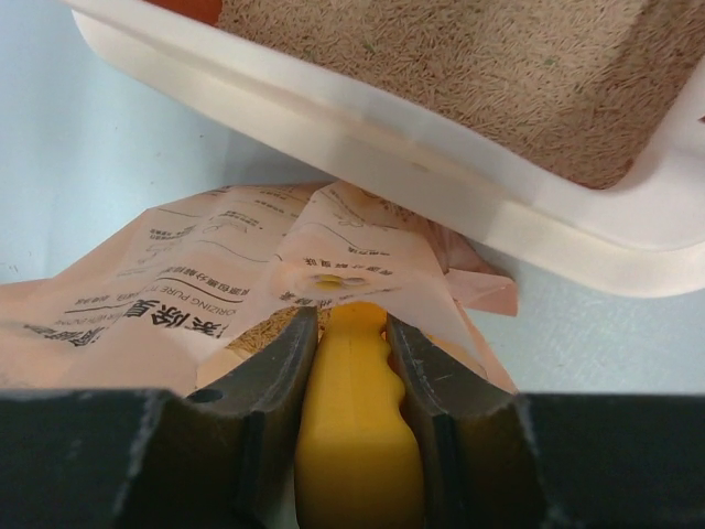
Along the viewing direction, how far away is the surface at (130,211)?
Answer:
Roughly 16.3 inches.
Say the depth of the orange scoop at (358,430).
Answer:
Roughly 2.9 inches.
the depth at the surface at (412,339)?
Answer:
Roughly 4.3 inches.
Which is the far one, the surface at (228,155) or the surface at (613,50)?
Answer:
The surface at (228,155).
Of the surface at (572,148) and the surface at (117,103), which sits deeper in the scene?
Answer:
The surface at (117,103).
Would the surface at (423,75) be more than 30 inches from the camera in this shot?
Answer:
No.
